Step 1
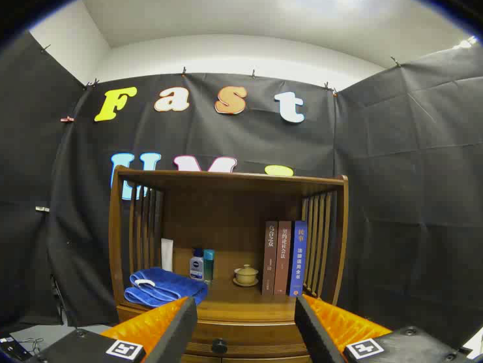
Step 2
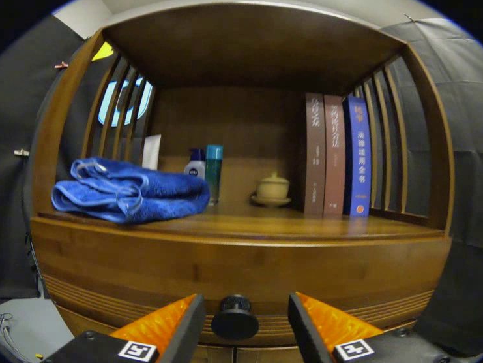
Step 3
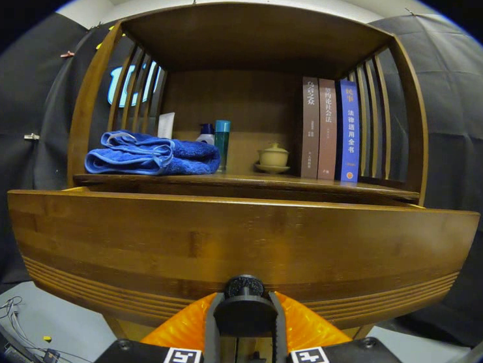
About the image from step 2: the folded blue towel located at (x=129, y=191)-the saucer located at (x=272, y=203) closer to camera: The folded blue towel.
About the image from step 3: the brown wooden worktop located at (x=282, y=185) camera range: 9.3 inches.
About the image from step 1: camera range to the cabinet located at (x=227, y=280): 27.5 inches.
